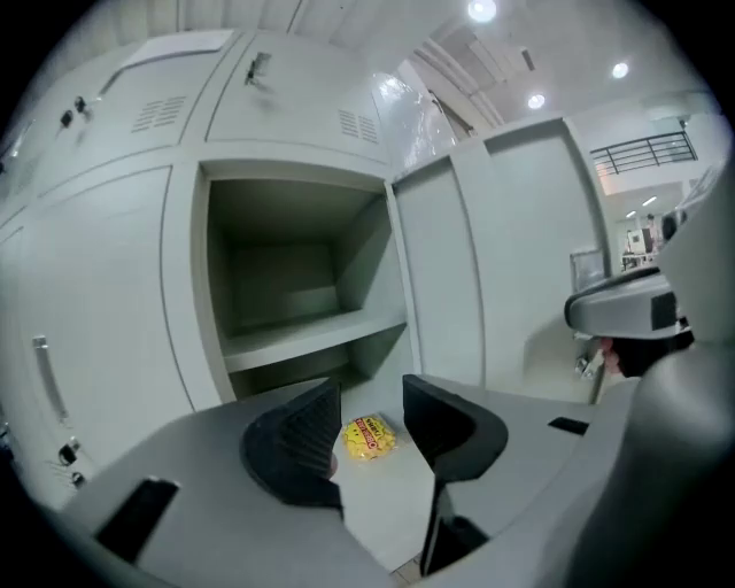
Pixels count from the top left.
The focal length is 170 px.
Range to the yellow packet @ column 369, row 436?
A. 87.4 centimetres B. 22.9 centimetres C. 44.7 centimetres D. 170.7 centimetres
B. 22.9 centimetres
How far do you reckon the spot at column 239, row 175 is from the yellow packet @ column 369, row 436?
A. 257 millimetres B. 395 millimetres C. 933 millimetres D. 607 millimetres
B. 395 millimetres
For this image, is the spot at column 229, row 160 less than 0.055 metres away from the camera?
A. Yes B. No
B. No
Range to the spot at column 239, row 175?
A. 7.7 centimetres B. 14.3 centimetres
B. 14.3 centimetres
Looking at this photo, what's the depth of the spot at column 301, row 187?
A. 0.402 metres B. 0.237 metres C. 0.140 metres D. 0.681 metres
B. 0.237 metres
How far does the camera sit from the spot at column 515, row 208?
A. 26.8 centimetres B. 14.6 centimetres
B. 14.6 centimetres
